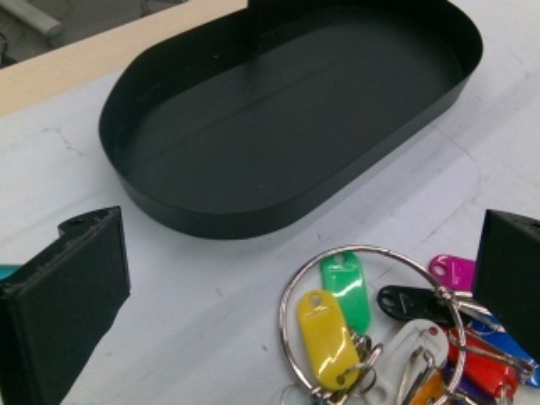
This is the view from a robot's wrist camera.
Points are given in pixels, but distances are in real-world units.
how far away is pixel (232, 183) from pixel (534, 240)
roughly 0.172 metres

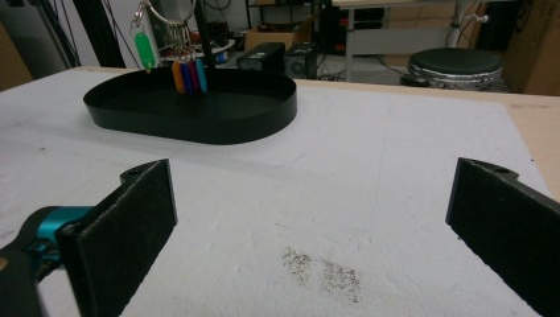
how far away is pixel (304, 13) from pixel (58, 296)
roughly 2.995 metres

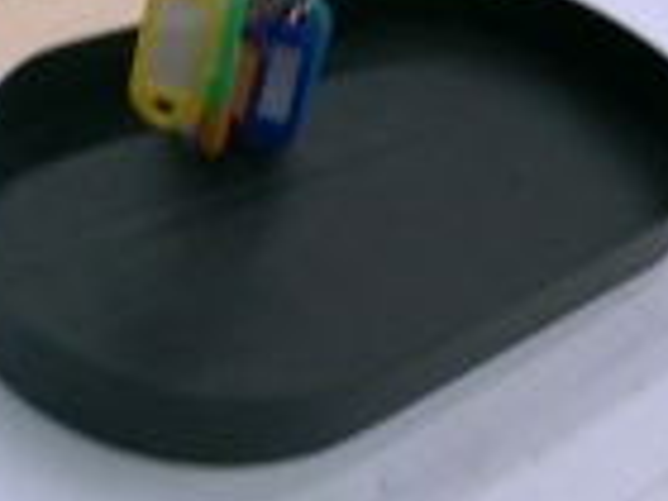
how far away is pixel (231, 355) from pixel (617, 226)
roughly 0.165 metres

